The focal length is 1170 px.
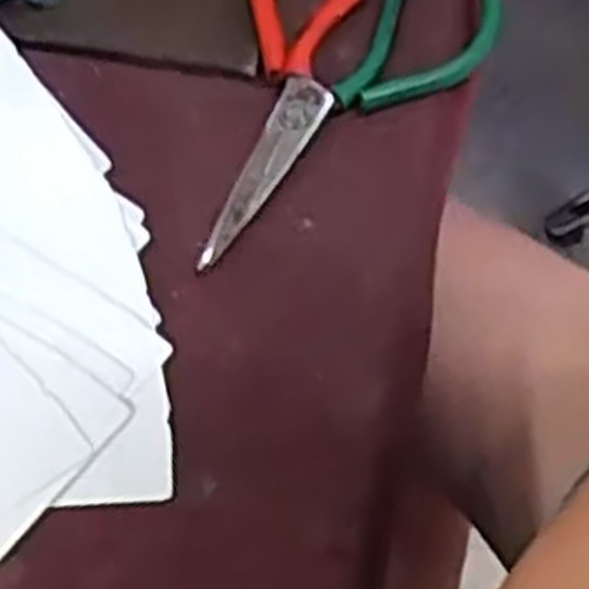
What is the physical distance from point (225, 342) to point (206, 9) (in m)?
0.174

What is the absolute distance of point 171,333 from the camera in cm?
44.2

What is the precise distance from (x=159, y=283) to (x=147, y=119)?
7.4 cm

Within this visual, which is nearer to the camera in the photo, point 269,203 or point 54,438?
point 54,438

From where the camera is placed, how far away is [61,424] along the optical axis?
1.391 feet

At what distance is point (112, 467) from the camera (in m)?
0.419

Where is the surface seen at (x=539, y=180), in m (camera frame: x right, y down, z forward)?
(0.275, -0.128, 1.303)

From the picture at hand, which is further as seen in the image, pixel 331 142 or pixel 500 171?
pixel 500 171

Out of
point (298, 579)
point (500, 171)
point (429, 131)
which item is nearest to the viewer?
point (298, 579)

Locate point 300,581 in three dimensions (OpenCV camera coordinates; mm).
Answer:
(2, 97, 401)

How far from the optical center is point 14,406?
0.425m

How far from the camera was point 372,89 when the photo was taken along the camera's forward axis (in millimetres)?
494

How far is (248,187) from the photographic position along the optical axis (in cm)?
46.2

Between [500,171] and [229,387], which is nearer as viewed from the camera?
[229,387]

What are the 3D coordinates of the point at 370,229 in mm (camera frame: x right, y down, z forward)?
(31, -27, 477)

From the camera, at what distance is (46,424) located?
1.390ft

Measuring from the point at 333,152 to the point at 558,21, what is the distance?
0.776 metres

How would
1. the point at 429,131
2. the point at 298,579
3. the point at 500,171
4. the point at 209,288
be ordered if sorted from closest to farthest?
the point at 298,579 < the point at 209,288 < the point at 429,131 < the point at 500,171

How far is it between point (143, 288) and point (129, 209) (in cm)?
3.7

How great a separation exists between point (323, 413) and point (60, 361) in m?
0.097

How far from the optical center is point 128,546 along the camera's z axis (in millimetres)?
407

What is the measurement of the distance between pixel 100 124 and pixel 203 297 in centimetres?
8.6

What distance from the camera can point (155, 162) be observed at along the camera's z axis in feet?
1.599
